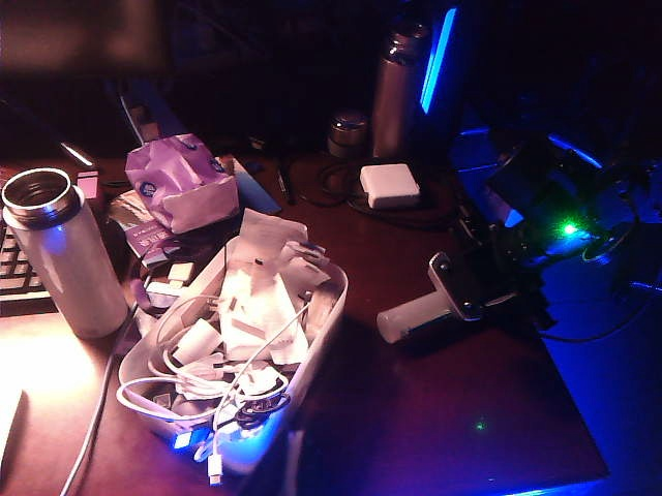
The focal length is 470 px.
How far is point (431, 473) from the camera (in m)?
0.471
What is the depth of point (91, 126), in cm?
80.2
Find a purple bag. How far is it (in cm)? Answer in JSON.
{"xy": [182, 185], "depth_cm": 60.4}
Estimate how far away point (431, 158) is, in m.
0.829
